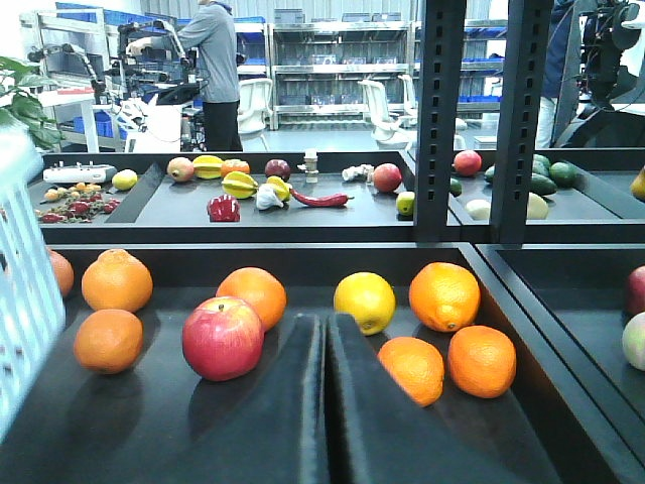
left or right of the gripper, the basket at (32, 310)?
left
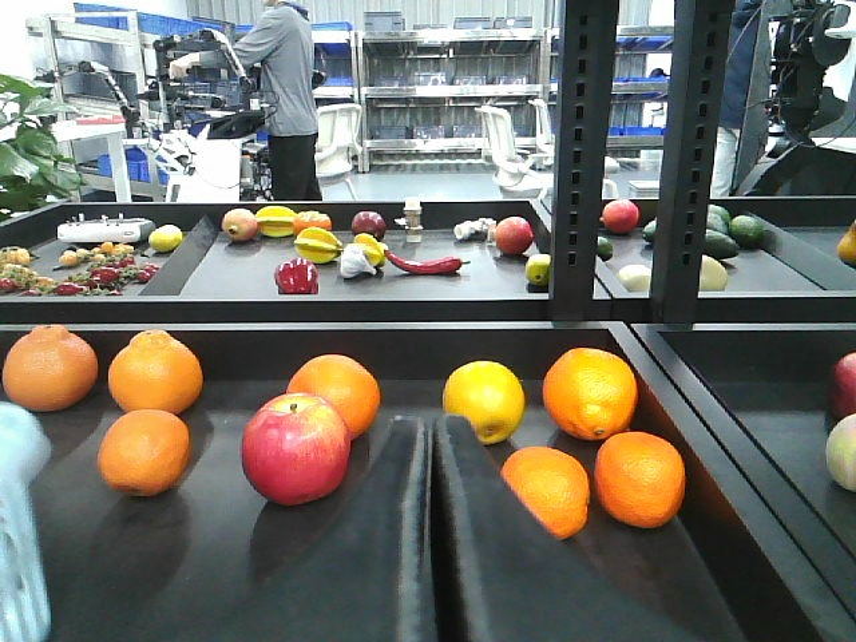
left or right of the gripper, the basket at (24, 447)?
left
